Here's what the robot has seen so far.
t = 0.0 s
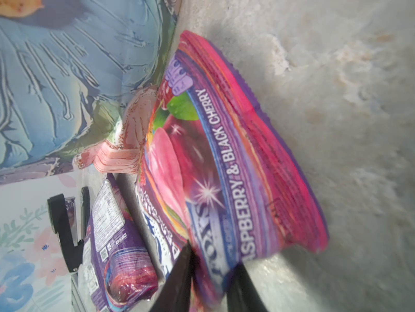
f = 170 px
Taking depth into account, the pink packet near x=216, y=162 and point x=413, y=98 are 7.7 centimetres apart.
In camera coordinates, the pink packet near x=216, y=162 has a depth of 7.5 centimetres.
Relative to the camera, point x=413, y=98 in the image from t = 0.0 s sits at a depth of 6.4 centimetres.
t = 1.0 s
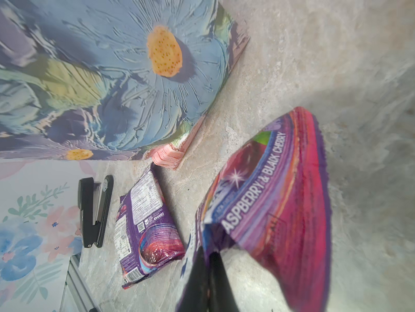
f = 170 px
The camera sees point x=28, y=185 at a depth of 45.0 centimetres.
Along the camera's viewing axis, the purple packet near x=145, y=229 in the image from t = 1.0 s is 26.2 centimetres out.
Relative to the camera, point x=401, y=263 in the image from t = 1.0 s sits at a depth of 12.0 centimetres.
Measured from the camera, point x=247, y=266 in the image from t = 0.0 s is 11.2 centimetres away.
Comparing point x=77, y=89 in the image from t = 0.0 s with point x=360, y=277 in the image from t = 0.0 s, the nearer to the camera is point x=360, y=277 in the image from t = 0.0 s.
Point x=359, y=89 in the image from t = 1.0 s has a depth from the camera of 14.9 centimetres.
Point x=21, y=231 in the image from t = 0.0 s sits 42.7 centimetres from the camera.
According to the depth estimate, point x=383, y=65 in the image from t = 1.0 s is 14.1 centimetres from the camera.
